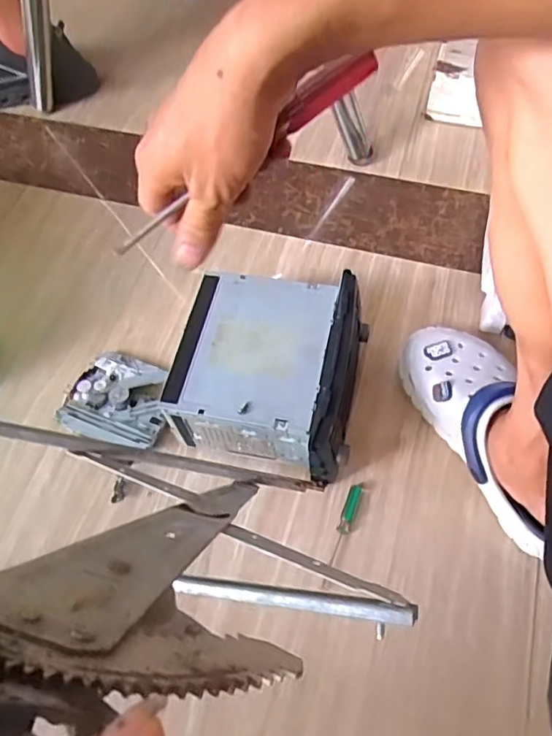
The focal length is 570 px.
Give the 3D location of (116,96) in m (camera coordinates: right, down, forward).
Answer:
(-0.257, -0.438, 0.915)

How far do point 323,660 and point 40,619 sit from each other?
40.5cm

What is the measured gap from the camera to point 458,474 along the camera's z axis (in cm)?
62.2

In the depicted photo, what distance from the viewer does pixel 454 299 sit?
728mm

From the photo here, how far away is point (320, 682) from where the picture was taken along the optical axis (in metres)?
0.529

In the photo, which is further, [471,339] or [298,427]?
[471,339]

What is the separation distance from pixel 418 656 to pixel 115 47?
1.005 meters

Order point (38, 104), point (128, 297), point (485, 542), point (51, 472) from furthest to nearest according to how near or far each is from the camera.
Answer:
point (38, 104) → point (128, 297) → point (51, 472) → point (485, 542)

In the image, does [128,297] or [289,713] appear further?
[128,297]

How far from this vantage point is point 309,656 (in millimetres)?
538

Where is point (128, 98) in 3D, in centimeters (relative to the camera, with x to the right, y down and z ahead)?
(-23.9, -43.6, 91.8)

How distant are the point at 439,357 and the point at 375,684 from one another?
13.06 inches

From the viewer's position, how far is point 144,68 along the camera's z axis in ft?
3.233

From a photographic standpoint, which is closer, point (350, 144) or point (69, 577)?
point (69, 577)

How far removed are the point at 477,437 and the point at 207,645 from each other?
40.8 cm

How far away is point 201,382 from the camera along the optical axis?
56.4cm

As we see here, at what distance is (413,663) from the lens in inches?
21.17

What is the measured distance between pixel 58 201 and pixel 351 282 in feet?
1.527

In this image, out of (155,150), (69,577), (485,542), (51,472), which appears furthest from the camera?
(51,472)

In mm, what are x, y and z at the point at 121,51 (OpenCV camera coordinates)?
(-262, -537, 964)

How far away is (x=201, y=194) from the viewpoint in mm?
326

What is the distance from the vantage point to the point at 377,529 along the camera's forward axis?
59.5 centimetres

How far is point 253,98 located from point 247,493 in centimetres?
36.8
